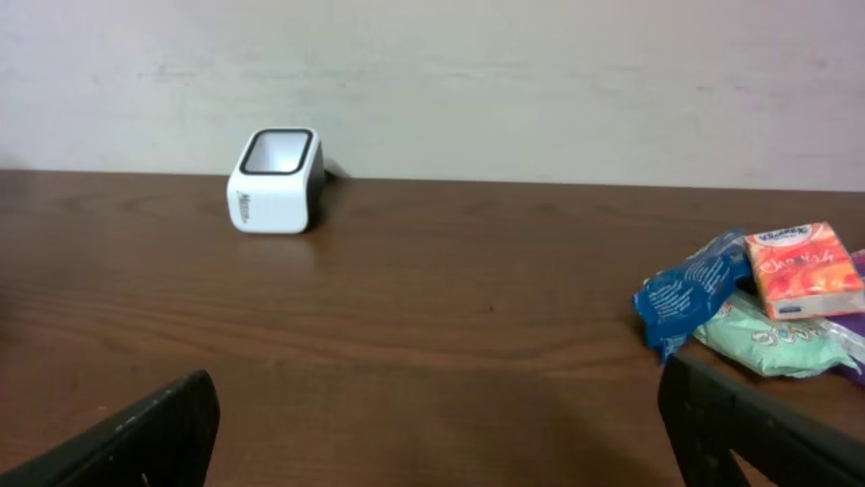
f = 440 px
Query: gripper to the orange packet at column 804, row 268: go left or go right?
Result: right
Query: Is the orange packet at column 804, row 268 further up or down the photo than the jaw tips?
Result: up
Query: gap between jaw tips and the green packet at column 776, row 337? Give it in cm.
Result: 32
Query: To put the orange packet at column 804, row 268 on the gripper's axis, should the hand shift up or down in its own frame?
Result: down
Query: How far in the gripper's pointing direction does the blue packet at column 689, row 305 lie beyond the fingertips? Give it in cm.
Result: 20
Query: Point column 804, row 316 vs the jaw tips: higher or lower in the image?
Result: higher
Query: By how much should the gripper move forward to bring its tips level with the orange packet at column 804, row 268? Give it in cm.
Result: 21
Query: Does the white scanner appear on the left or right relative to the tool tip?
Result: left
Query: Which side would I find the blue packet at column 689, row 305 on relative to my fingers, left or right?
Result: right
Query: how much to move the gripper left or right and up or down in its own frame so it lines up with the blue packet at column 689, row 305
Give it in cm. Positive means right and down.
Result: [19, 10]
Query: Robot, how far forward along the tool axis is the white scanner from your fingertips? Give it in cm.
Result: 37
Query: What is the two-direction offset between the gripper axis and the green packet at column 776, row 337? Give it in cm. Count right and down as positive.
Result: [24, 11]
